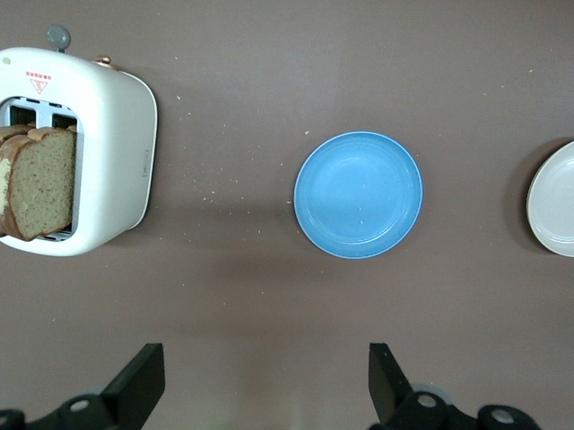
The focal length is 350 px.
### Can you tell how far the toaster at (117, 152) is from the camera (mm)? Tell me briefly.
Depth: 397 millimetres.

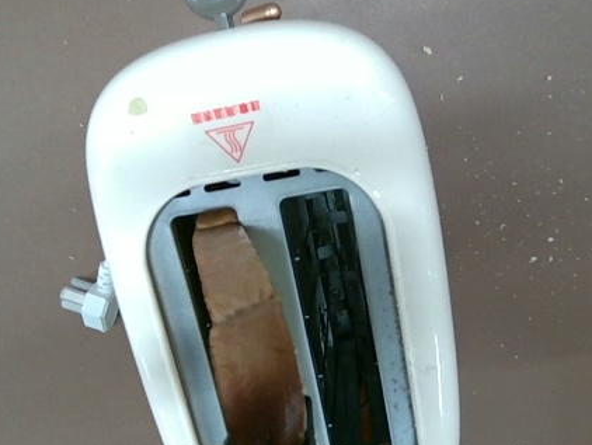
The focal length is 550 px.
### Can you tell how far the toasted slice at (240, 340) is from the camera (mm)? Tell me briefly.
Depth: 140 millimetres.

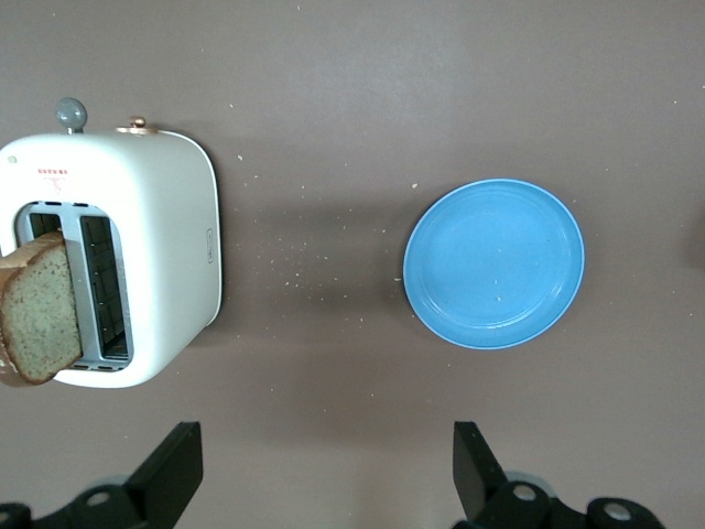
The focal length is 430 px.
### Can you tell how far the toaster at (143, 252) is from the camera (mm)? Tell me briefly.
Depth: 343 millimetres.

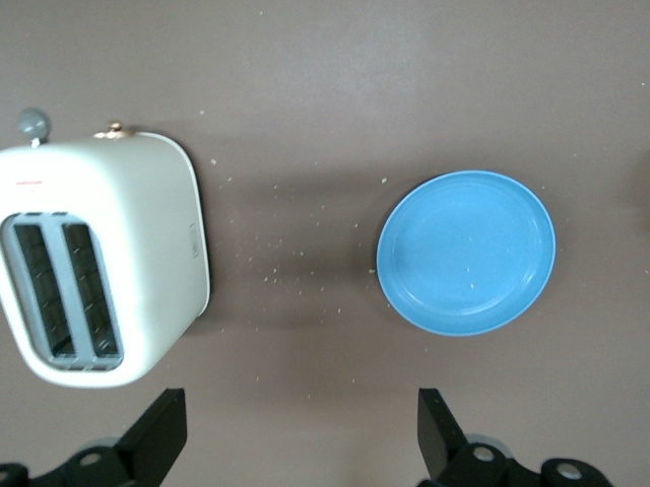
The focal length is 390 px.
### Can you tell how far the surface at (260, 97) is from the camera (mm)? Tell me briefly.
Depth: 429 millimetres.

